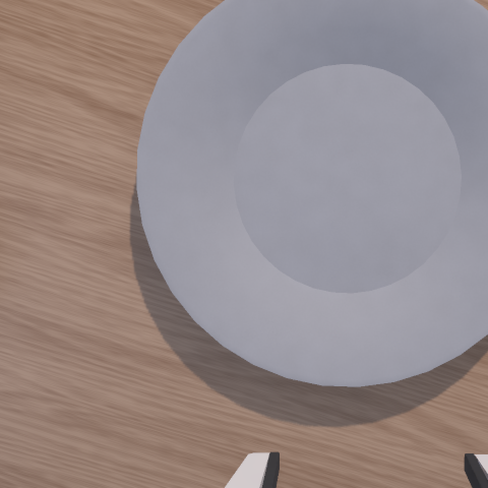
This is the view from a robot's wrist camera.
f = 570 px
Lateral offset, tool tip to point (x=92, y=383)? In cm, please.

Left by 12.4 cm

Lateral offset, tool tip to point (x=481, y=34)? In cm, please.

Right by 5.5 cm

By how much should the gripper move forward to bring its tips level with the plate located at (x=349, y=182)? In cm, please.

12.8 cm

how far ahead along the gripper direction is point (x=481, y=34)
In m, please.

0.120 m

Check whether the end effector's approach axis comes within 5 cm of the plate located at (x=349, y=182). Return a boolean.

False

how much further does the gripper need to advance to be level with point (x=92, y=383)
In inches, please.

4.9 in

